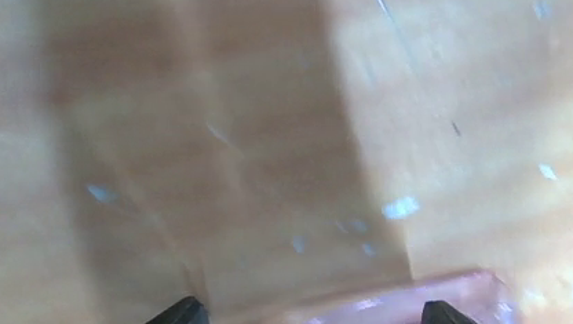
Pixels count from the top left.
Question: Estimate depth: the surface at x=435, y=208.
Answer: approximately 147 mm

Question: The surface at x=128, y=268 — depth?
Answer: approximately 143 mm

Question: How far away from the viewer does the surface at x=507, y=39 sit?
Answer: approximately 131 mm

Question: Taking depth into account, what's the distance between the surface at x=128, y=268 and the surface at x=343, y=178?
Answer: approximately 56 mm

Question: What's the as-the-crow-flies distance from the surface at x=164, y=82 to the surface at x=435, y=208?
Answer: approximately 71 mm

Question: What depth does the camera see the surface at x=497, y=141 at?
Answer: approximately 141 mm

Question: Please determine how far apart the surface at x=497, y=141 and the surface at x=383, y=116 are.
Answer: approximately 30 mm

